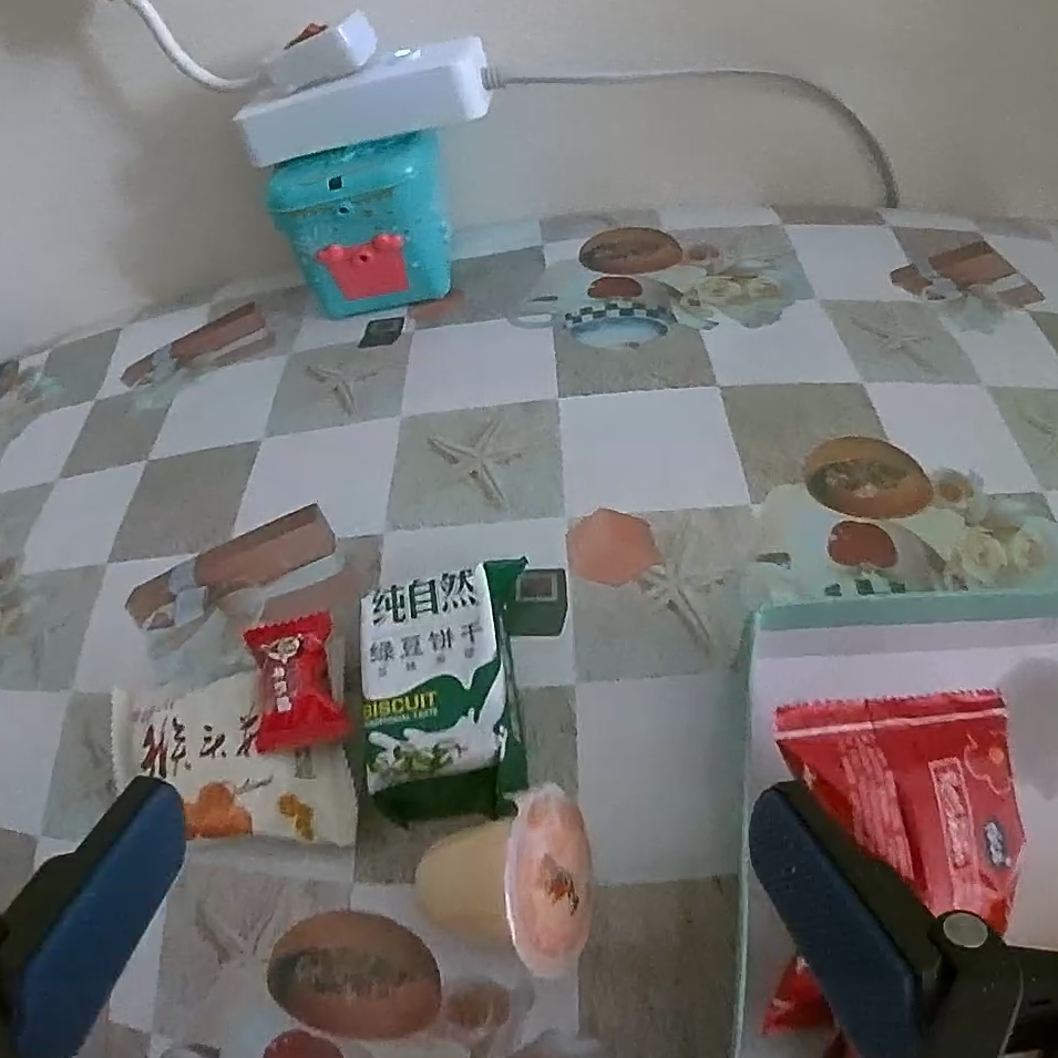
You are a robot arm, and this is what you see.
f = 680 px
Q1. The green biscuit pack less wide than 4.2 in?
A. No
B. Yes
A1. B.

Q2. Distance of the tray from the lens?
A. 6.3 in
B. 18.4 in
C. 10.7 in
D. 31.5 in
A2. A.

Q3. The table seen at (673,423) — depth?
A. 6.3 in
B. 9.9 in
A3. B.

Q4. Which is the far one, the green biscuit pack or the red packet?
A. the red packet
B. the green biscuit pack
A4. B.

